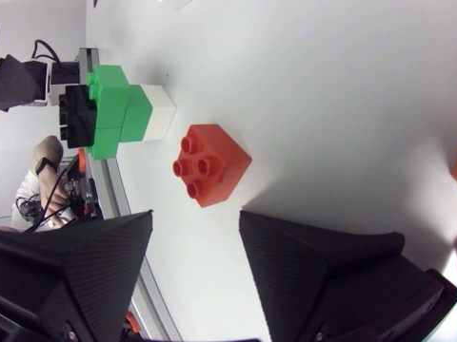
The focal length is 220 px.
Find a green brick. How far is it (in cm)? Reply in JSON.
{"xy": [138, 112], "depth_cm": 13.9}
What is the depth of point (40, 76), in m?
0.282
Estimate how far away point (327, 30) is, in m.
0.063
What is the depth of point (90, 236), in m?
0.066
